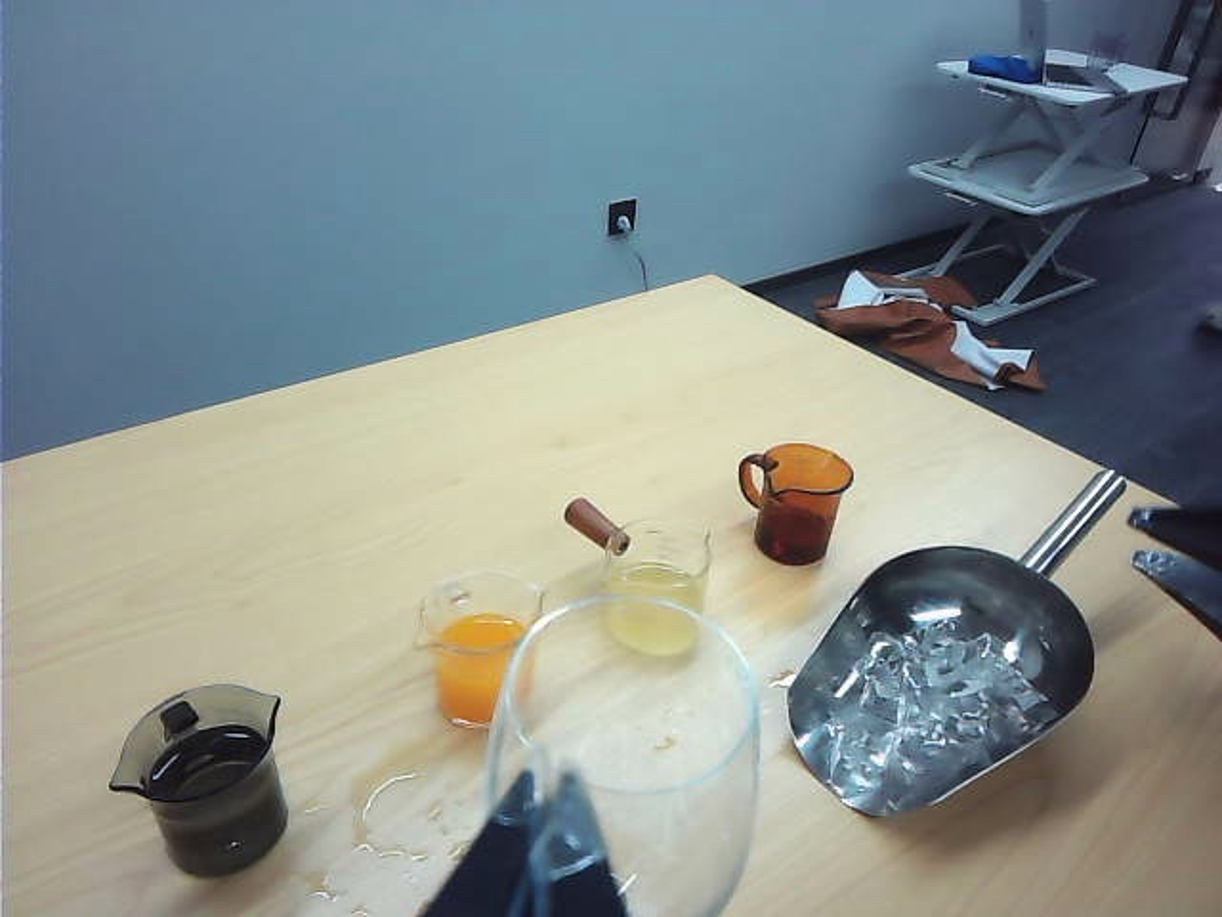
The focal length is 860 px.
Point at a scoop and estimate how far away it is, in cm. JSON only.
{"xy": [974, 591], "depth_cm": 49.2}
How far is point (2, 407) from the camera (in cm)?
157.9
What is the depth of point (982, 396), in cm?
235.4
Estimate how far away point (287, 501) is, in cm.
59.4
